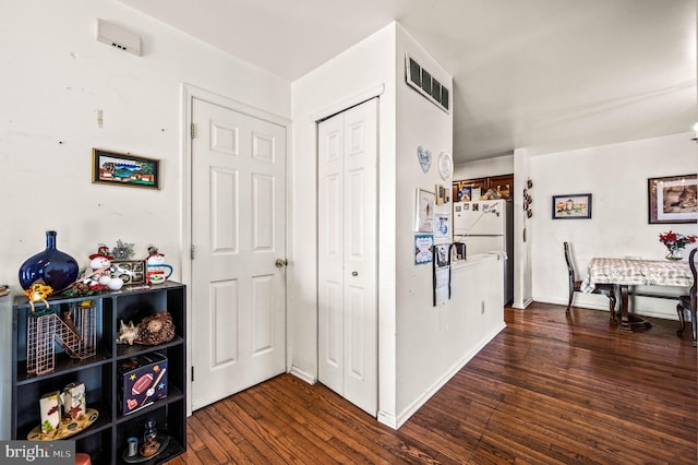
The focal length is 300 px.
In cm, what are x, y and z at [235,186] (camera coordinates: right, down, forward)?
(-82, -34, 219)

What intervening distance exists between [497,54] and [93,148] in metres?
2.68

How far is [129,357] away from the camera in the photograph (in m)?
1.53

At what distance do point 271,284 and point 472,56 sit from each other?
233 cm

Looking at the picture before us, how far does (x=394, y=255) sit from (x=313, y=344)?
3.51ft

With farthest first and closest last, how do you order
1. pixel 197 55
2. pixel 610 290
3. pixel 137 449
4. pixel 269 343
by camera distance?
pixel 610 290 → pixel 269 343 → pixel 197 55 → pixel 137 449

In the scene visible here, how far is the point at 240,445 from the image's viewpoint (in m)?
1.69

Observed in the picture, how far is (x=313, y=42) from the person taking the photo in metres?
2.06

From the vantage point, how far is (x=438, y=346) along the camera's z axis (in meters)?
2.37

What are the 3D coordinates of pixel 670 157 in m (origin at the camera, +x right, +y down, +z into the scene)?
(4.38, -1.02, 4.12)

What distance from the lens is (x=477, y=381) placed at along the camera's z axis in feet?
8.04

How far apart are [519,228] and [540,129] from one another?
1523mm

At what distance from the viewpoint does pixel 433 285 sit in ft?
7.36

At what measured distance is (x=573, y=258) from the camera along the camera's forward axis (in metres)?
4.85

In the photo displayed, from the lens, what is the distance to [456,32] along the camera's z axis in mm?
1978

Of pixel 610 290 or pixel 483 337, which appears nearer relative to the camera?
pixel 483 337

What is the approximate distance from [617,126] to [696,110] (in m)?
0.64

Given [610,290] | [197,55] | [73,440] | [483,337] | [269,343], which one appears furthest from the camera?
[610,290]

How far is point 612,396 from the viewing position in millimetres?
2213

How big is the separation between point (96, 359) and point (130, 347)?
151mm

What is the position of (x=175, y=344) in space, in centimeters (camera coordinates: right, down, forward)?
(-93, 60, 161)

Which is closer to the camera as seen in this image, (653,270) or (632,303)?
(653,270)

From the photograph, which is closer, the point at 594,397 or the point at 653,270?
the point at 594,397
